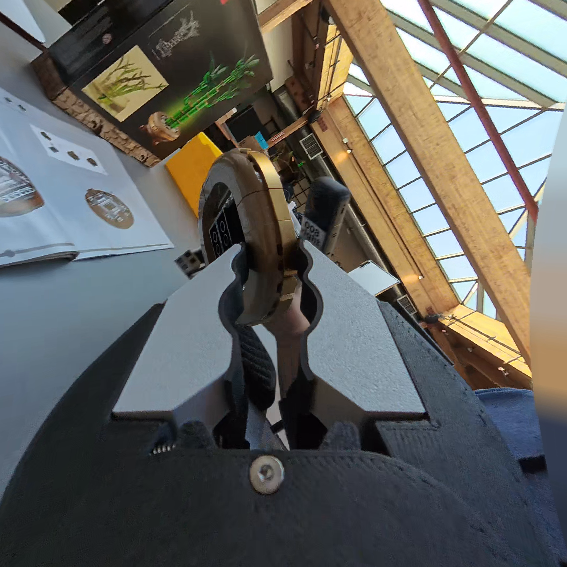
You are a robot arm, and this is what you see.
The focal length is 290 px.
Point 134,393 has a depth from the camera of 68 millimetres.
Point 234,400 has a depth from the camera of 79 millimetres.
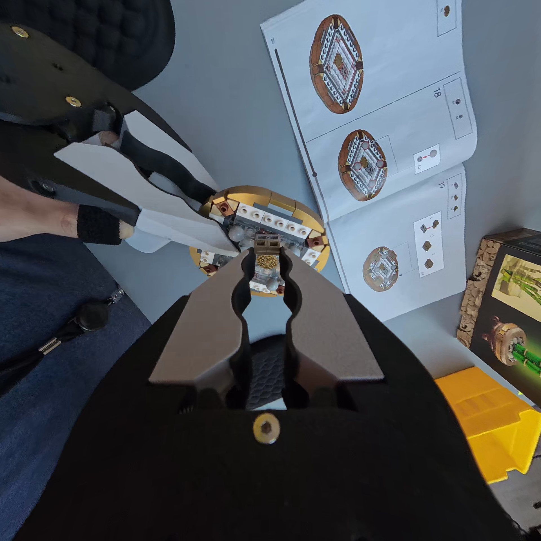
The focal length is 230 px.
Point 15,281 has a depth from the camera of 204 millimetres.
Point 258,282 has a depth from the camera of 189 millimetres.
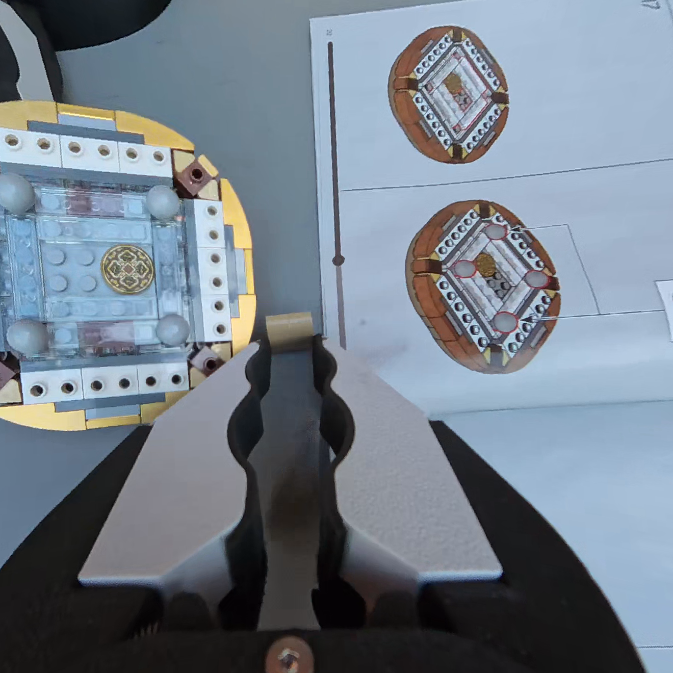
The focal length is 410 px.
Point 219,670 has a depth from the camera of 44 millimetres.
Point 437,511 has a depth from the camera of 73 millimetres.
